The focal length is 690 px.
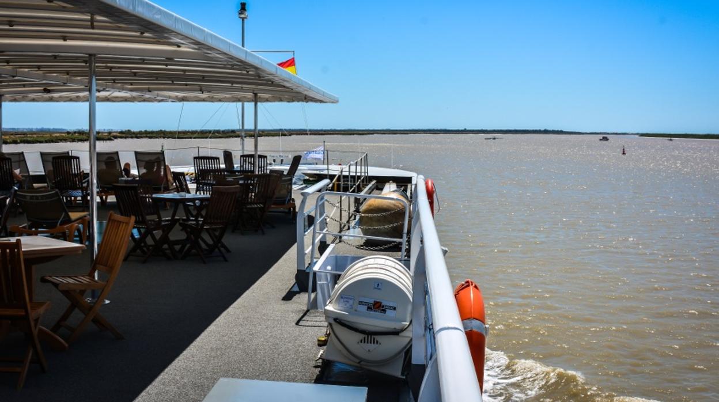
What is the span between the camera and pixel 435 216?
79.0 feet

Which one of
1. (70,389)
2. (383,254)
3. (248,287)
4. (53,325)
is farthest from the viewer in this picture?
(383,254)

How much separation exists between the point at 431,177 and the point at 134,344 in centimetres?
4224

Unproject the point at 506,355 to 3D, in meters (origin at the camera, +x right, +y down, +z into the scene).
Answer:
(1.91, 2.01, 8.95)

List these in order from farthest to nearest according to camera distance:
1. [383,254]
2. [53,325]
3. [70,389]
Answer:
[383,254] → [53,325] → [70,389]

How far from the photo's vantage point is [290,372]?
4.65 meters

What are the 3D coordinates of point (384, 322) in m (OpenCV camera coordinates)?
(0.16, 0.76, 4.30)

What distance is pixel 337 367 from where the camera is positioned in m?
4.71

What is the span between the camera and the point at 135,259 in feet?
27.7

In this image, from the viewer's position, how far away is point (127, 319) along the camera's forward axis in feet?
19.1

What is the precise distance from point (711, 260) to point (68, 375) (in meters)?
16.8

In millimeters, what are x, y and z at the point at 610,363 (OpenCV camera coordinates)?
(3350, 2168, 9148)

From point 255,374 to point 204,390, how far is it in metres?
0.40

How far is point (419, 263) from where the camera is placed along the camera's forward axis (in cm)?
331

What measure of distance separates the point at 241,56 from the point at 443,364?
6.07 meters

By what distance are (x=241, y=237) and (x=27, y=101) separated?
29.0 ft

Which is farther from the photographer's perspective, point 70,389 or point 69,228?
point 69,228

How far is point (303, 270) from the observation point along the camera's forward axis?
6.84 metres

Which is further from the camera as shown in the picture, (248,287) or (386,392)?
(248,287)

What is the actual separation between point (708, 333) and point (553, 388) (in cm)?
410

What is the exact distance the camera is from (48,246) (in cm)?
516

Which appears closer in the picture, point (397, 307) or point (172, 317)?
point (397, 307)

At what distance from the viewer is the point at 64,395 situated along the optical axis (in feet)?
13.7
